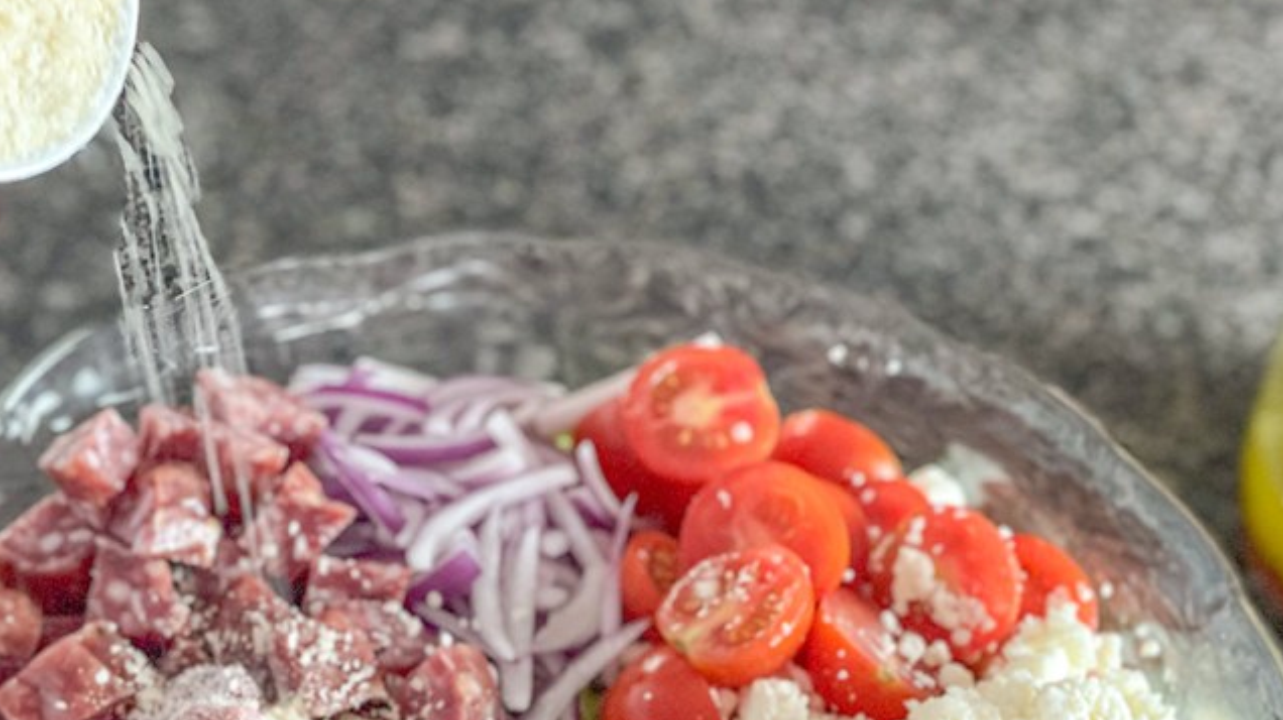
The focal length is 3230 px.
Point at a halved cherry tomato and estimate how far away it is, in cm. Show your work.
Location: (769, 519)
Edge pixels: (690, 507), (858, 525)
Size in the image = sqrt((858 - 690)^2 + (525 - 507)^2) = 169 px
Actual size ≈ 2.7 cm
Depth = focal length * actual size / size in the image = 3230 * 2.7 / 169 = 51.6 cm
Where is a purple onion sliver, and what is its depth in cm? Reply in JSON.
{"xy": [569, 688], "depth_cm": 52.1}
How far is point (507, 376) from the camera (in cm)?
58.8
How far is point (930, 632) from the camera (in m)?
0.508
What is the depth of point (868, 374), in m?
0.567
